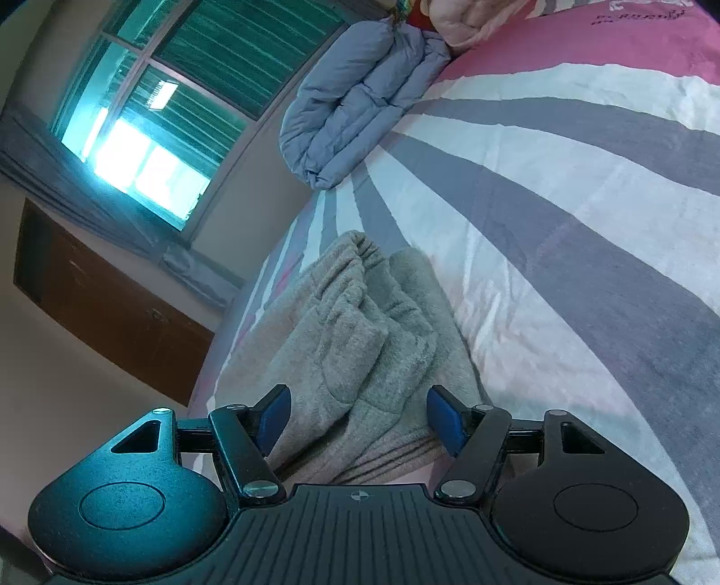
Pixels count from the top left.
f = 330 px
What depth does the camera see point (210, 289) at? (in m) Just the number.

1.731

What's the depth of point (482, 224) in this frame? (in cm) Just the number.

22.8

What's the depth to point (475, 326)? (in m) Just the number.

0.182

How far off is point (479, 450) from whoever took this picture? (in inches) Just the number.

2.8

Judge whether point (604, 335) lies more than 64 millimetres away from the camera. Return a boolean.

true

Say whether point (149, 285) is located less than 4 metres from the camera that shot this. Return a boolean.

true

